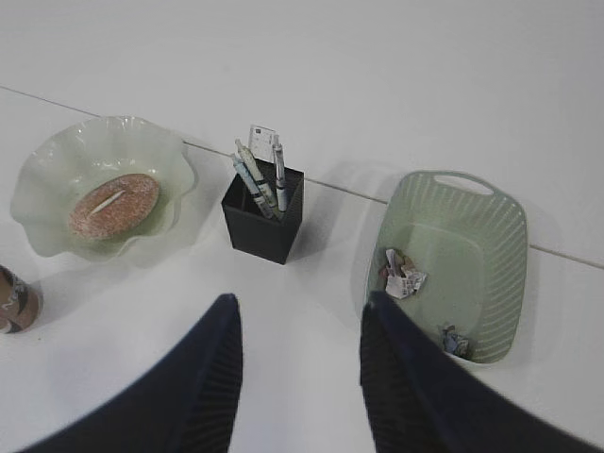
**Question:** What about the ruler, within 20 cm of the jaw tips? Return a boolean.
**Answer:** false

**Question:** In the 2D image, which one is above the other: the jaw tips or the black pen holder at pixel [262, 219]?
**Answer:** The black pen holder at pixel [262, 219] appears above the jaw tips in the 2D image.

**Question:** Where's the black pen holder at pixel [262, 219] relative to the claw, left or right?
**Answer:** left

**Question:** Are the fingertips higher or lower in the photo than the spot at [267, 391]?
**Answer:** The fingertips are higher in the photo.

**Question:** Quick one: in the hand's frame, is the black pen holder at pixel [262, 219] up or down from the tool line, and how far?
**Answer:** You'd move 14.3 cm down.

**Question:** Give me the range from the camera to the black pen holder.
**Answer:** Its depth is about 49.6 cm.

